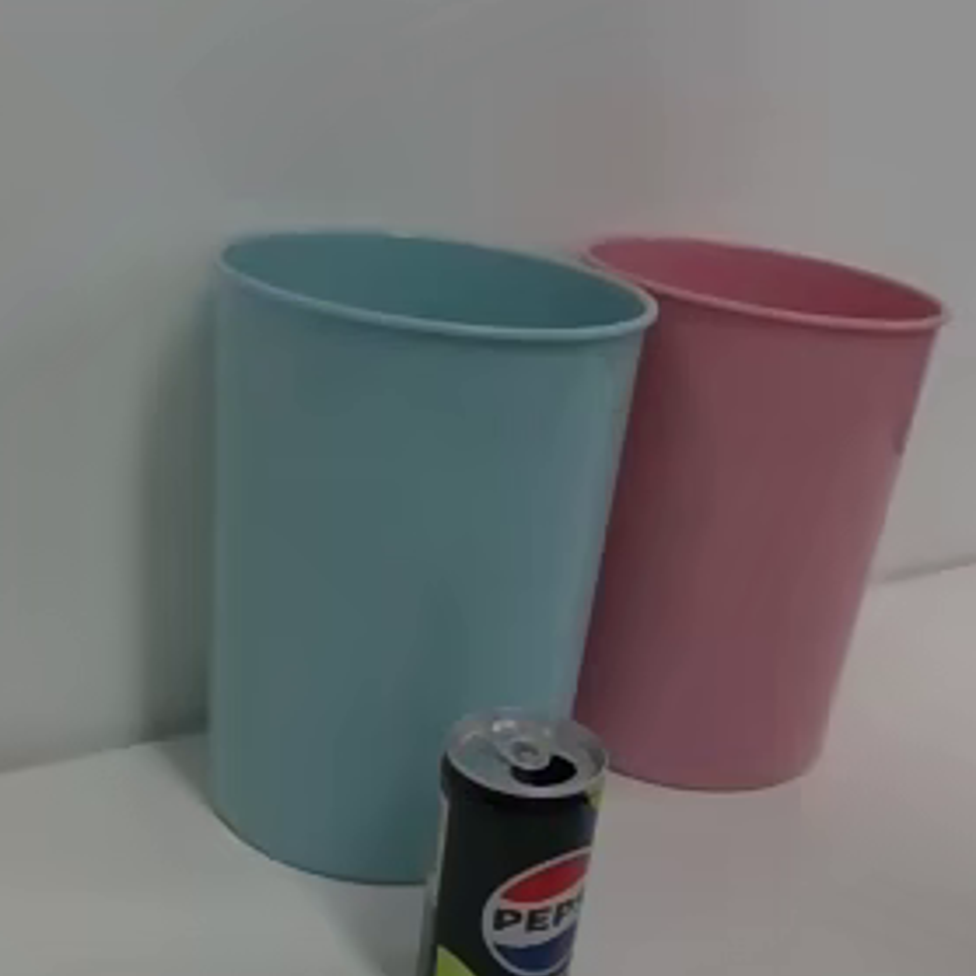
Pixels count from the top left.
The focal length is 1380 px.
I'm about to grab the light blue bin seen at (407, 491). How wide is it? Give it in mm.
141
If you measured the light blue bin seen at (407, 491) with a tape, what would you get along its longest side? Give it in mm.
265
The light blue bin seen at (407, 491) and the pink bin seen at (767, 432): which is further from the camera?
pink bin
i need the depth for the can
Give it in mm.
422
